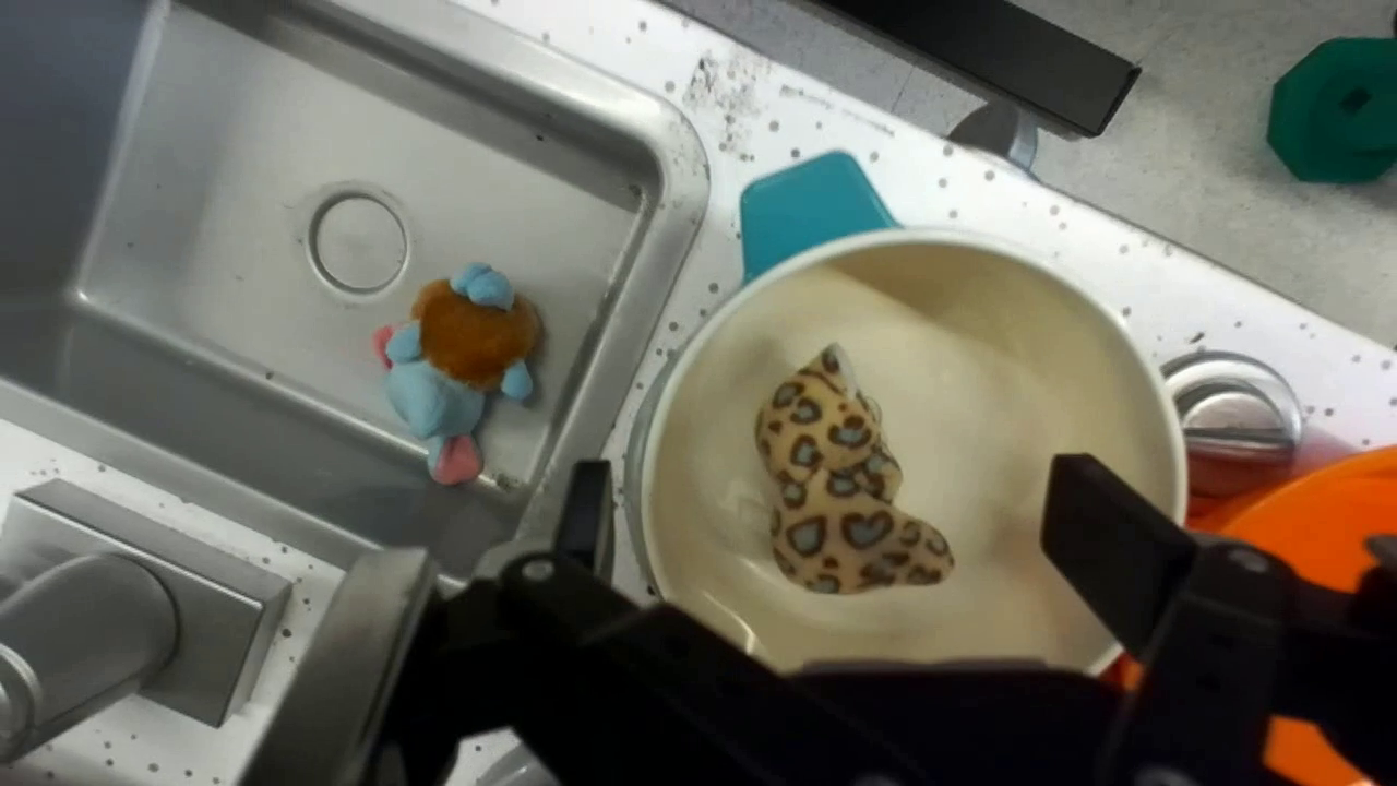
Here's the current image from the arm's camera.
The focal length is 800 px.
**Question:** width check, the brown-tan toy seen at <851, 547> vs 20 mm: is it wider
Write 1 for yes and 0 for no.
**Answer:** 1

**Question:** Estimate the camera's range to the blue-and-brown toy seen at <453, 353>. Report lengths in millimetres. No need to be exact.
**Answer:** 298

**Question:** Looking at this photo, what's the depth of the brown-tan toy seen at <851, 547> in millimetres? No need to be exact.
**Answer:** 223

**Question:** Tell me the actual length of the brown-tan toy seen at <851, 547>. Report lengths in millimetres. No need to be exact.
**Answer:** 62

